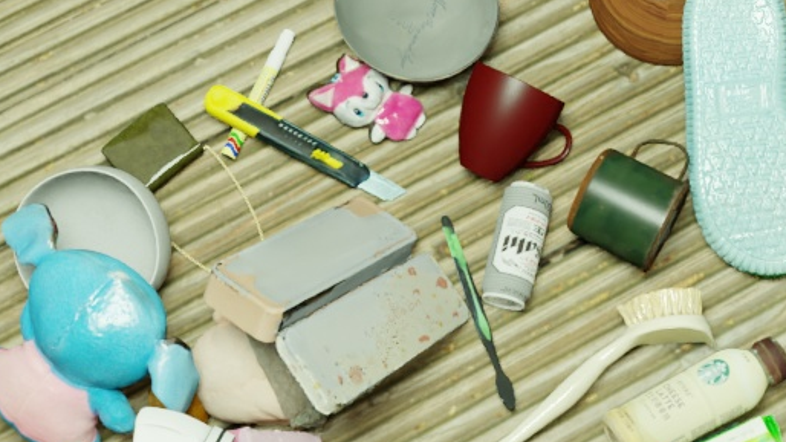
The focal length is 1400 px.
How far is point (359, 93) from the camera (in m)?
1.237
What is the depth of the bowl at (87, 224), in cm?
121.3
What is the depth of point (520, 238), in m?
1.203
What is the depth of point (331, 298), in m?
1.119
